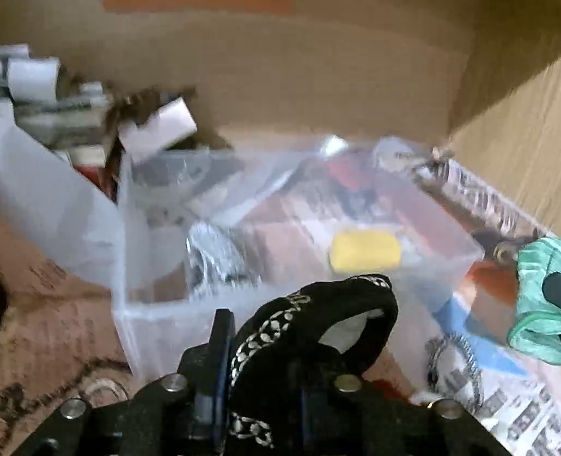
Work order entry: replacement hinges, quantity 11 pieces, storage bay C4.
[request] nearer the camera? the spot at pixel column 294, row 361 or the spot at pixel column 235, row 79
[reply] Should be the spot at pixel column 294, row 361.
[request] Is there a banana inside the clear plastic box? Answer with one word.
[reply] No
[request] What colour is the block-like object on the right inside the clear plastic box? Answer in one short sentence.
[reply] It is yellow.
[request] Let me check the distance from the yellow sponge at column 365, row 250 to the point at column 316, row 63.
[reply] My estimate is 24.4 cm.
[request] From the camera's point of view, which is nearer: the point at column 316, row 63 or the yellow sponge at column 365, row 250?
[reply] The yellow sponge.
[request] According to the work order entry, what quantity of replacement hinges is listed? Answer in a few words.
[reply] 11 pieces
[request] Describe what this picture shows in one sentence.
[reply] A dark gripper holds a black fabric item with a white pattern in front of a clear plastic box containing a yellow block-like object and a grey crumpled item, with assorted clutter around it.
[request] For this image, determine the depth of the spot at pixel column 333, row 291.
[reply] Roughly 10.7 cm from the viewpoint.
